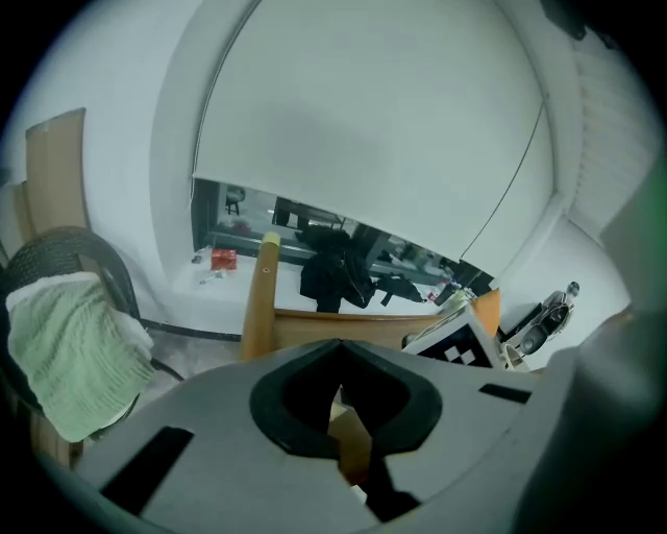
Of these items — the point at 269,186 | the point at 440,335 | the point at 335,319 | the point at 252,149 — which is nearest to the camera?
the point at 440,335

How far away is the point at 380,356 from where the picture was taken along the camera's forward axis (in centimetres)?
7.8

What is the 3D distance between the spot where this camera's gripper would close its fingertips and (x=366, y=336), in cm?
24.8

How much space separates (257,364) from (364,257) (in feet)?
2.90

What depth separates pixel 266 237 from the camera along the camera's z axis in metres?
0.22

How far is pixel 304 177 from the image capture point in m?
0.52

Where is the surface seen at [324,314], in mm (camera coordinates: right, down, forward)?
(-24, 102, 313)

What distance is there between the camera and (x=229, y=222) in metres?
0.90

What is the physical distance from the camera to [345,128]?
1.454 ft

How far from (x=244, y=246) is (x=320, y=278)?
0.42 meters

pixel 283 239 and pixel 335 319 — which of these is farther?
pixel 283 239

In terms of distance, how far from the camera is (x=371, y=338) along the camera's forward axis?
32.8cm

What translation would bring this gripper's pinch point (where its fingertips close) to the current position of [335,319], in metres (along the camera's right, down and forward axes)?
(-0.011, 0.063, 0.212)

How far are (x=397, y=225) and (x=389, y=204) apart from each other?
0.13m

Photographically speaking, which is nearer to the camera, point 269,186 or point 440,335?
point 440,335

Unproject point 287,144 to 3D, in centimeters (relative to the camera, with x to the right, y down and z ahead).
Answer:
(-16.4, -40.2, 43.8)

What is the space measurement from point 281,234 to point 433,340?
1.06 metres

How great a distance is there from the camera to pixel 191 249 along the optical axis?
1.835ft

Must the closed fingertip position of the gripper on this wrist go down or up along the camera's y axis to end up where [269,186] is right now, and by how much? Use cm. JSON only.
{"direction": "up", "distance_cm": 33.7}

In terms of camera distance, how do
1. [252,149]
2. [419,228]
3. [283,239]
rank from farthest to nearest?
[283,239] → [419,228] → [252,149]

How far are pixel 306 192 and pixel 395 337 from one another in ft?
1.84

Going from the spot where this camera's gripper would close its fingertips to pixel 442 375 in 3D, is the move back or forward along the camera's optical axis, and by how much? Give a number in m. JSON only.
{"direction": "back", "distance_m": 0.056}

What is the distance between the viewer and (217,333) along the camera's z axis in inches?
25.29

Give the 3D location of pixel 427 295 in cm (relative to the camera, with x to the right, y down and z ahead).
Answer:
(74.0, 25.2, 115.7)

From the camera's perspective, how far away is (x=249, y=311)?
0.14 meters

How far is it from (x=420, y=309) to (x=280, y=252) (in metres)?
1.01

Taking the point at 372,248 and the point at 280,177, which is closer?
the point at 280,177
